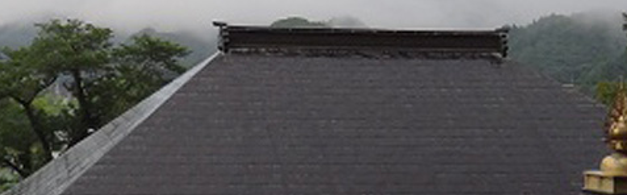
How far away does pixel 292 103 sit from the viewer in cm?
1580

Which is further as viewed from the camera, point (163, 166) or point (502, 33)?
point (502, 33)

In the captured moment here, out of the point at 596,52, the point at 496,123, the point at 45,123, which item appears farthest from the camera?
the point at 596,52

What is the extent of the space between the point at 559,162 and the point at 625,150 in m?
6.30

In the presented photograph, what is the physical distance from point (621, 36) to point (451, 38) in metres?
54.2

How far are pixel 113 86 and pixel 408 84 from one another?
1738cm

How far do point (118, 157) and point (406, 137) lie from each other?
4463mm

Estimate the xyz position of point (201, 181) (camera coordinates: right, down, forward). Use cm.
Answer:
(-151, 113, 1362)

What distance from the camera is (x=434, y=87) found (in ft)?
56.2

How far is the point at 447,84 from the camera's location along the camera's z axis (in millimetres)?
17243

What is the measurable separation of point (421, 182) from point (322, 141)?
60.5 inches

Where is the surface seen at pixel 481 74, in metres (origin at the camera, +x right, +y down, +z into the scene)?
(2.82, -0.39, 17.76)

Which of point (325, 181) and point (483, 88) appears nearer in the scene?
point (325, 181)

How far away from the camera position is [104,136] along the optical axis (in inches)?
647

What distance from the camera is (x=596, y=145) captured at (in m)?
16.1

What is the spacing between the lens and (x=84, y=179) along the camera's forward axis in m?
13.2

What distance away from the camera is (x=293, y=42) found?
17.1 meters

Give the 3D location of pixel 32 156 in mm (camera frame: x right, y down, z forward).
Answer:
(-9125, 1907, 32040)

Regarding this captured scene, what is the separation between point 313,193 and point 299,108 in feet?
7.03

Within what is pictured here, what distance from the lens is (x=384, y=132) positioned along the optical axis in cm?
1555

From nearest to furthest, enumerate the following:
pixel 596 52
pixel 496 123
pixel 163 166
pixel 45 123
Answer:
pixel 163 166 → pixel 496 123 → pixel 45 123 → pixel 596 52

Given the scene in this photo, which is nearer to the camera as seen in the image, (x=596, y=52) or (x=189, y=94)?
(x=189, y=94)

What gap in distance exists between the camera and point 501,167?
15237 millimetres
